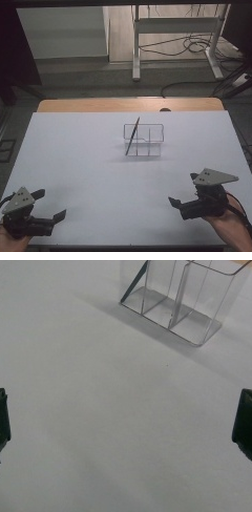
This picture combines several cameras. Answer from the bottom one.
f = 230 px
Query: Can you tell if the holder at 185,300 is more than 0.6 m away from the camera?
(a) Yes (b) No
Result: b
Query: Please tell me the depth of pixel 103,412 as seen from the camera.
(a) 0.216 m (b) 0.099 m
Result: a
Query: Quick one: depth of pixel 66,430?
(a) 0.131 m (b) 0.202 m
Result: b
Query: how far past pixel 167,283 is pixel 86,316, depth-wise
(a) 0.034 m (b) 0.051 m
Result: b
